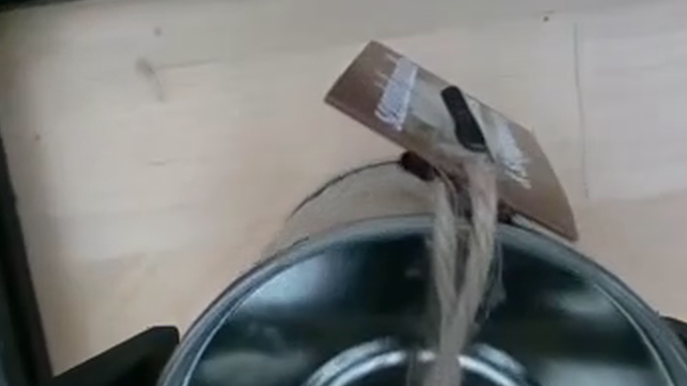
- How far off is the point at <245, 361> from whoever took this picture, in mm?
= 78
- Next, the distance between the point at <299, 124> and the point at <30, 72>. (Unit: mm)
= 72
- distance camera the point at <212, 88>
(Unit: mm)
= 166
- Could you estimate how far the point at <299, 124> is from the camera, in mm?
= 165
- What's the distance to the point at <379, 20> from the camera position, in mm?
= 161
